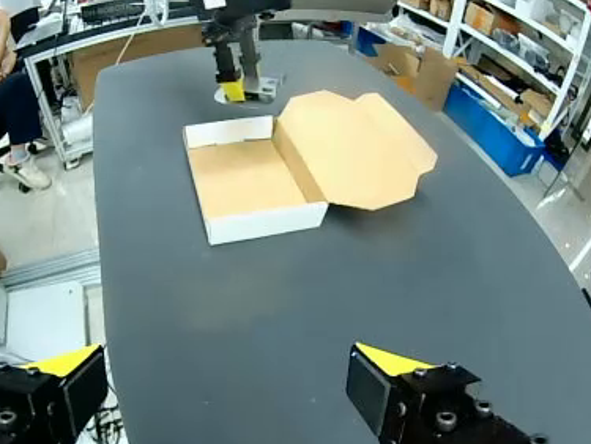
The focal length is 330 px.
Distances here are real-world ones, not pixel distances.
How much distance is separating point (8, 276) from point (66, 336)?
19.08 inches

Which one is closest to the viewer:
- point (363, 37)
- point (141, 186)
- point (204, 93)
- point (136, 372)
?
point (136, 372)

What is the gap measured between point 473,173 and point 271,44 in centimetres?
64.5

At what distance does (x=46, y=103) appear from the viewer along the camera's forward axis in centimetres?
114.4

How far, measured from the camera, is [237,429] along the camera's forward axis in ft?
0.813

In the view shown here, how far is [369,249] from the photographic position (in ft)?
1.331

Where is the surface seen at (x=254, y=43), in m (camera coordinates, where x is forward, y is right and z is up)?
(0.427, -0.048, 0.258)

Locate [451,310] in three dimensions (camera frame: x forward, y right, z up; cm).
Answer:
(36.3, 19.4, -10.3)

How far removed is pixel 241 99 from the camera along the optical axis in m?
0.419

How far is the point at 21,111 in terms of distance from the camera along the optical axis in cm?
107.8

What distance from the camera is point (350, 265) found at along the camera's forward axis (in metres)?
0.385

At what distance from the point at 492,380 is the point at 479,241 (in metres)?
0.210

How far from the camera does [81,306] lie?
926 mm

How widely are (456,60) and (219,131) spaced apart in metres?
2.796

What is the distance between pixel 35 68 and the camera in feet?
3.285

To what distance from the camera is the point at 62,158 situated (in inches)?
54.56

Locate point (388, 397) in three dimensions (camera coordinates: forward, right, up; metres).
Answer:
(0.081, 0.028, -0.048)

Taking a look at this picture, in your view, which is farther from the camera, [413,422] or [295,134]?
[295,134]

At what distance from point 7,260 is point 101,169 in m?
1.159

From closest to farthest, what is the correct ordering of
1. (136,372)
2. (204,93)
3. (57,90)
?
(136,372), (204,93), (57,90)

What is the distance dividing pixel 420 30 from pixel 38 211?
11.565 ft

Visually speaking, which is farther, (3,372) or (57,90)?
(57,90)

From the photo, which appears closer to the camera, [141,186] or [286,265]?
[286,265]
